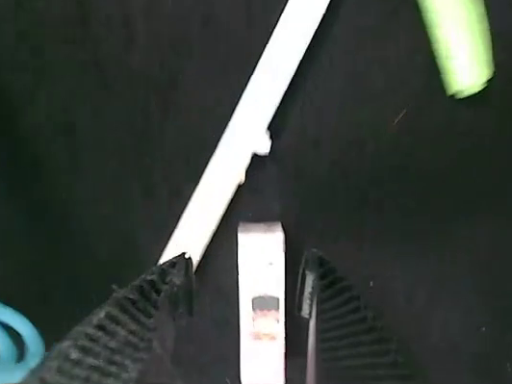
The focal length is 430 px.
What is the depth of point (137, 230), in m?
0.169
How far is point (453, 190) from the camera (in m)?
0.158
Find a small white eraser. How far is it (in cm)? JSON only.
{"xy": [260, 315], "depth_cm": 15.8}
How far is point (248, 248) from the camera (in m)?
0.153
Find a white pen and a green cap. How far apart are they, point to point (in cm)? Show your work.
White pen: at (241, 147), depth ≈ 15.9 cm
Green cap: at (453, 37), depth ≈ 14.1 cm
Gap in the image plane ≈ 7.5 cm
Depth gap = 15.9 - 14.1 = 1.8 cm
Total distance = sqrt(gap in the image plane^2 + depth gap^2) = sqrt(7.5^2 + 1.8^2) = 7.7 cm
